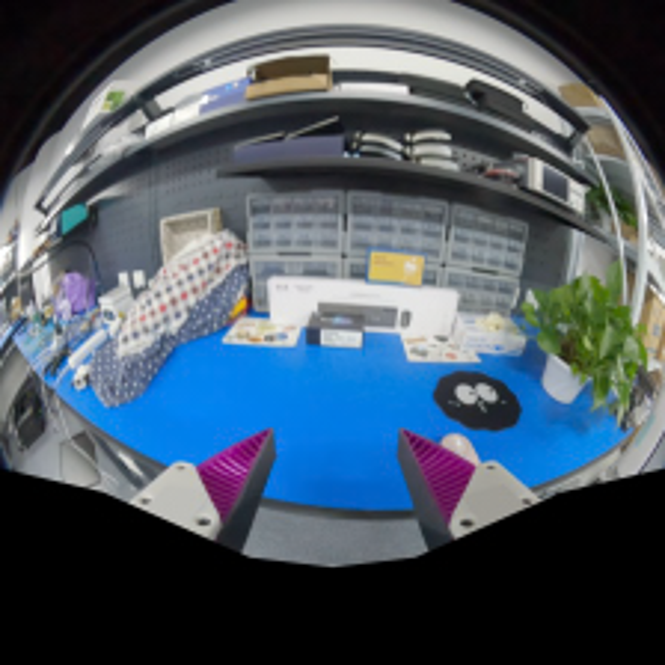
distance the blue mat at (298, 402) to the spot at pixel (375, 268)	38.8 centimetres
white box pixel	(357, 301)
